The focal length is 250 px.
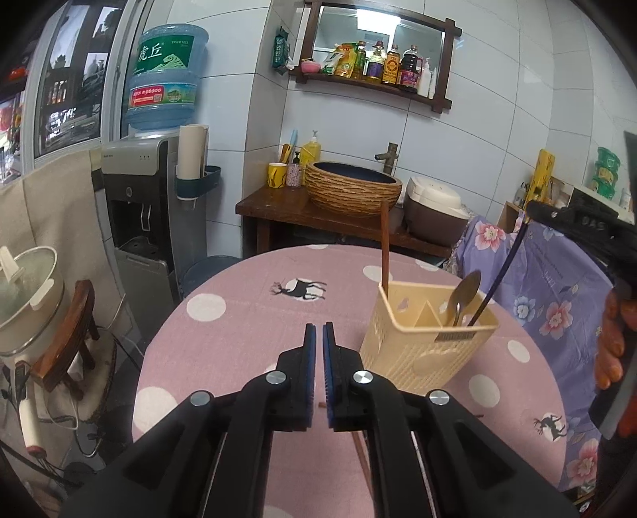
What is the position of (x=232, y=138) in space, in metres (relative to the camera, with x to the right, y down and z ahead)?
(-0.313, -0.468, 0.760)

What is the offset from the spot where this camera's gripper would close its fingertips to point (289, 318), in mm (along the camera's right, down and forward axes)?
(-50, 51, 272)

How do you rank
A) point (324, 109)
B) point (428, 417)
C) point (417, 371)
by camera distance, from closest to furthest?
point (428, 417), point (417, 371), point (324, 109)

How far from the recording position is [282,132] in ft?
3.564

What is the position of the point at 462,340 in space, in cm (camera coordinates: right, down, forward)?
(15.1, 7.7, 21.7)

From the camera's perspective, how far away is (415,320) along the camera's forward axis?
281mm

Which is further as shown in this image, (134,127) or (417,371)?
(134,127)

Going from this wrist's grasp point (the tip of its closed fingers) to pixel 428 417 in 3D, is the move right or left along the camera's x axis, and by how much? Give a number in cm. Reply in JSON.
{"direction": "right", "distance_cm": 3.3}

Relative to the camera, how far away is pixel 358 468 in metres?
0.206

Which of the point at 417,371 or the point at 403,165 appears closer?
the point at 417,371

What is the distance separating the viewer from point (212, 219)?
3.081 ft

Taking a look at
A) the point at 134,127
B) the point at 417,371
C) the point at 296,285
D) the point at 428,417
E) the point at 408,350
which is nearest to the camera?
the point at 428,417

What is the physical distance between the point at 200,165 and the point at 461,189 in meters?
1.215

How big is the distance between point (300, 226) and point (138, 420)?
91.9 cm

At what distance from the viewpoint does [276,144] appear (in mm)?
1076

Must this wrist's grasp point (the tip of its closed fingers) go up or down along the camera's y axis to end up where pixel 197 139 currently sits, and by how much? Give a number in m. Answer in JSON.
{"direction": "up", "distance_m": 0.407}

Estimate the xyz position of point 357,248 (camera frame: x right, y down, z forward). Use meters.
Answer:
(0.105, -0.053, 0.660)

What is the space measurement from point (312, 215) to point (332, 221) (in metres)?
0.074

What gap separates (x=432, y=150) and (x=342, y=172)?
483 mm

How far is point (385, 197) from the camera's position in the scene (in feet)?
2.660

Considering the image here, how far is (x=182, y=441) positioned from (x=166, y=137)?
2.550 ft

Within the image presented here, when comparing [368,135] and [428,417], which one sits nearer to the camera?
[428,417]

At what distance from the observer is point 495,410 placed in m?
0.268

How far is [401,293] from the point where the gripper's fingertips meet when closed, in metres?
0.161

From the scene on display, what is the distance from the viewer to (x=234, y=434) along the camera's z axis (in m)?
0.049

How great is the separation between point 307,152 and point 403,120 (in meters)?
0.495

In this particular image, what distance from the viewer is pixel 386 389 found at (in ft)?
0.227
